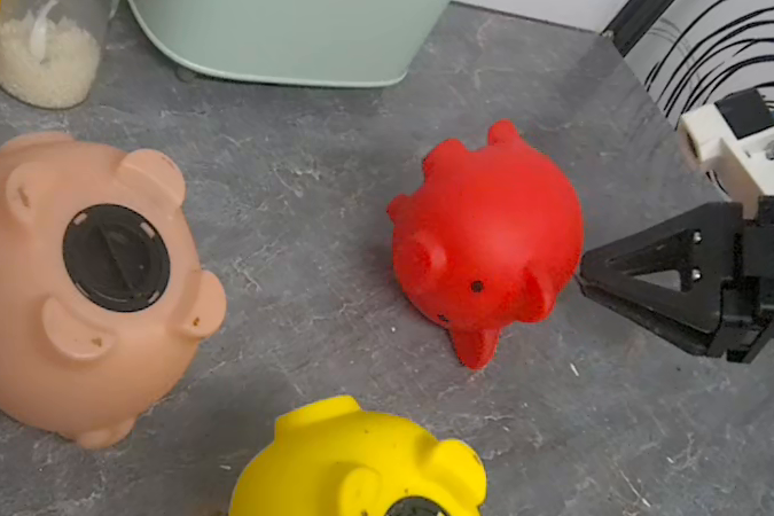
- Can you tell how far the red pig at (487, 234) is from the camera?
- 17.2 in
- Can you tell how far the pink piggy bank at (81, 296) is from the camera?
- 11.3 in
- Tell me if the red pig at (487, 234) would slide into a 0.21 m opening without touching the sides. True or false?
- true
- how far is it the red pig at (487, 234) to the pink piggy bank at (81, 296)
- 9.6 in
